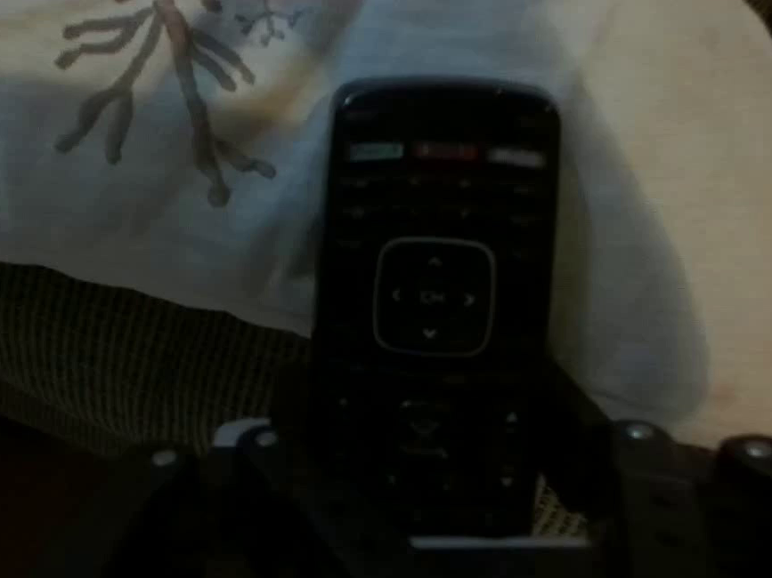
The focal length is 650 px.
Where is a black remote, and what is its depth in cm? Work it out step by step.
Position in the image: (437, 249)
Endpoints: (317, 298), (549, 314)
Span in pixels = sqrt((549 - 317)**2 + (314 - 298)**2) = 233 px
Physical span ~ 5.2 cm
Depth = focal length * physical span / span in pixels = 650 * 5.2 / 233 = 14.5 cm
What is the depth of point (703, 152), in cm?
16.7
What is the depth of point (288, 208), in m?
0.164
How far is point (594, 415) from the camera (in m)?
0.134
